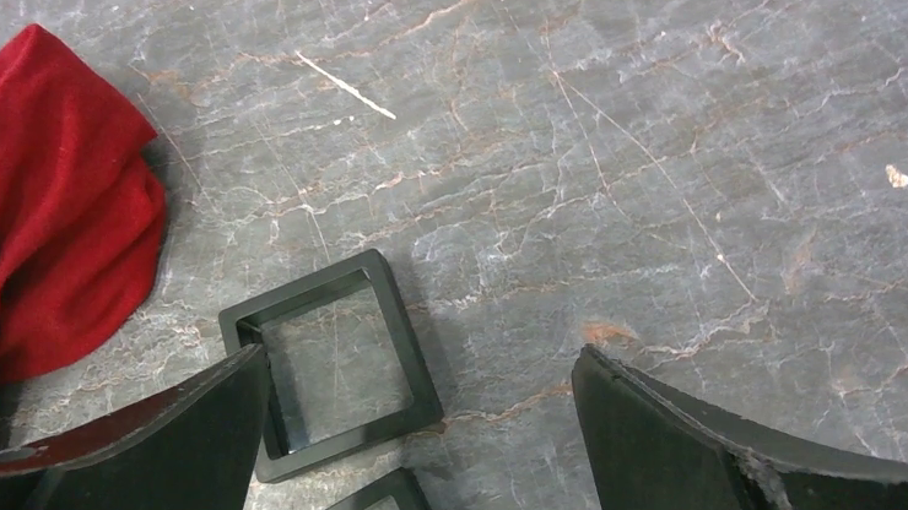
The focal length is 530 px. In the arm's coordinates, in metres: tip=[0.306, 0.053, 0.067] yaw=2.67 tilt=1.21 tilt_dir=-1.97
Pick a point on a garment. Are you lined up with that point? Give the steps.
Garment: at (36, 194)
Going straight down, the gripper lands at: (449, 385)
Error right in the image ≈ -0.149 m
Error up in the image ≈ 0.068 m
Image right, in the arm's axes = (cos(yaw), sin(yaw)) = (cos(2.67), sin(2.67)) = (-0.891, 0.454)
Image up, in the arm's axes = (-sin(yaw), cos(yaw)) = (-0.454, -0.891)
Move = error right * image right + error up * image up = -0.149 * (-0.891, 0.454) + 0.068 * (-0.454, -0.891) = (0.102, -0.128) m
New position = tip + move = (0.306, 0.053) + (0.102, -0.128) = (0.408, -0.075) m
Length of the move = sqrt(0.102^2 + (-0.128)^2) = 0.164 m
Lined up (within 0.02 m)? 0.164 >= 0.02, so no
